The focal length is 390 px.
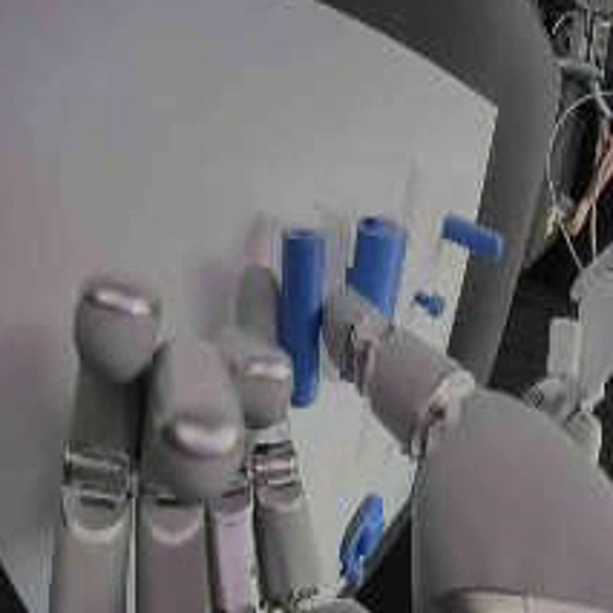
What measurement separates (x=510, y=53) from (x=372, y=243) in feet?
0.939

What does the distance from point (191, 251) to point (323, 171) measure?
6.6 cm

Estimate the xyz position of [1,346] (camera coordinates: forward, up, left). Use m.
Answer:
(0.081, -0.005, 0.078)

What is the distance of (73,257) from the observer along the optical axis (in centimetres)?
9.3

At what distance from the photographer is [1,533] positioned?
8.6cm

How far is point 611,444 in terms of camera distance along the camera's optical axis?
1303 mm

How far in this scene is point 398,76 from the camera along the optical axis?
184 millimetres

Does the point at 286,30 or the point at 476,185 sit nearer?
the point at 286,30

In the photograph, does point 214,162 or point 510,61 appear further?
point 510,61

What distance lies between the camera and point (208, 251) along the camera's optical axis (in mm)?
128

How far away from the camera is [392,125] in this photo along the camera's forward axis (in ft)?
0.625

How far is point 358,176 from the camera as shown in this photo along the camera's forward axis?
7.07 inches

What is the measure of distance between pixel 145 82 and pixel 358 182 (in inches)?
4.29

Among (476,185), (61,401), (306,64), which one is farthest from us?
(476,185)

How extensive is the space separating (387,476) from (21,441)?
0.325 meters

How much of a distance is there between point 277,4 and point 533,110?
45.4 centimetres

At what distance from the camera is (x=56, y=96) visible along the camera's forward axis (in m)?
0.078

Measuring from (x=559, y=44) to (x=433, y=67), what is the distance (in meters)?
1.740

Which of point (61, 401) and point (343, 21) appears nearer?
point (61, 401)

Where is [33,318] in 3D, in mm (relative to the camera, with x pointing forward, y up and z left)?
(87, 0, 71)

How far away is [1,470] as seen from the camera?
85 millimetres

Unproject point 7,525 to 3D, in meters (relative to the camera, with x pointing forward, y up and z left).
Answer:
(0.088, -0.048, 0.091)

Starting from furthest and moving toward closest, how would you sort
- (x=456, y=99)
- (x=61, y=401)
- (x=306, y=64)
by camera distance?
(x=456, y=99) > (x=306, y=64) > (x=61, y=401)
